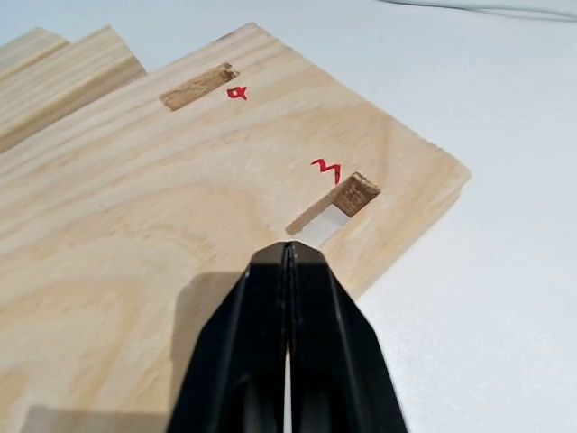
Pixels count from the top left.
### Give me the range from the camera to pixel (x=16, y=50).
17.1 cm

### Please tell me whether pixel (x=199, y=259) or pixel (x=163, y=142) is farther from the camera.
pixel (x=163, y=142)

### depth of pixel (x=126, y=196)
11.8 cm

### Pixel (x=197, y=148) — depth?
12.8 cm

